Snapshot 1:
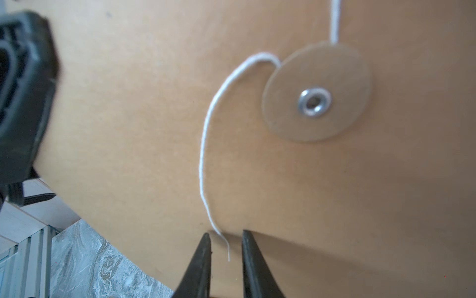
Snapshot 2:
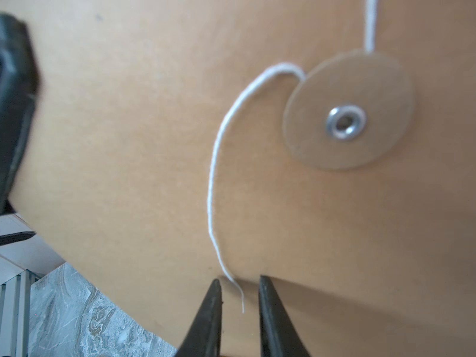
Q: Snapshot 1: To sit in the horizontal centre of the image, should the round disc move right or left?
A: left
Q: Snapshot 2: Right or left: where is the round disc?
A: right
